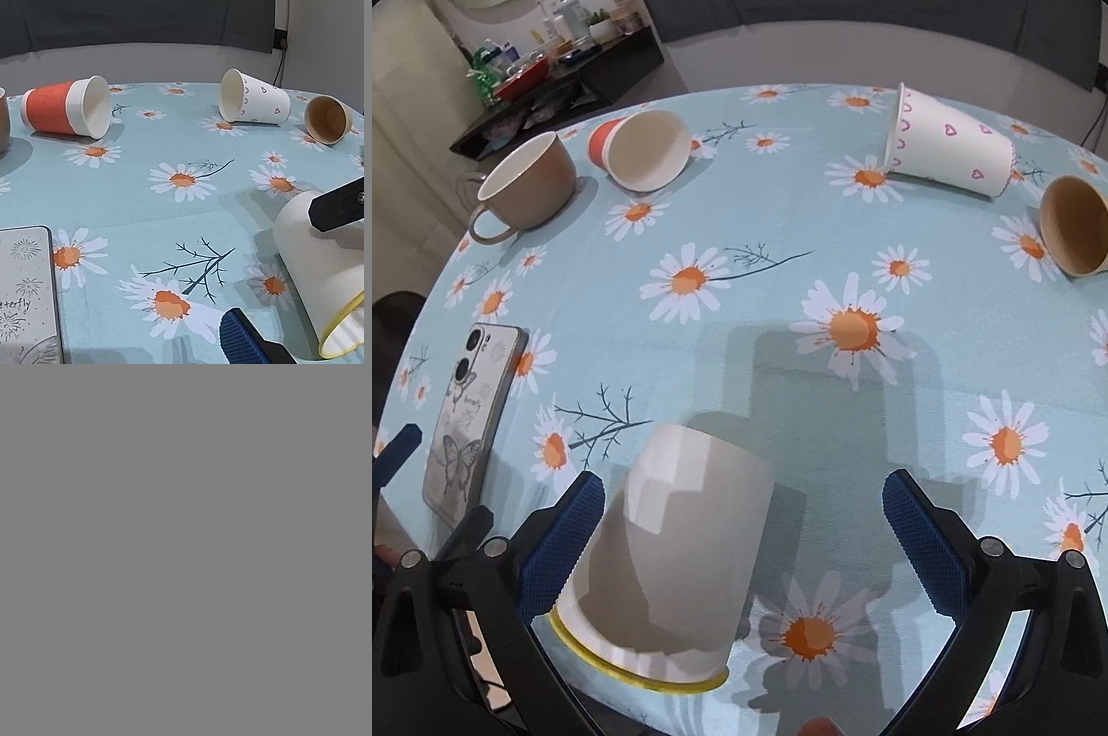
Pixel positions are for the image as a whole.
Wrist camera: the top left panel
Next: the red cup located at [68, 108] or the surface at [240, 137], which is closer to the camera?
the red cup located at [68, 108]
How far into the scene is the phone located at [4, 349], counting from the camera?
11.2 cm
Let me know whether the surface at [109, 333] is farther from the camera than 20 cm. Yes or no?
no
Which is at a greater distance from the camera, the surface at [13, 223] or the surface at [216, 133]?
the surface at [216, 133]
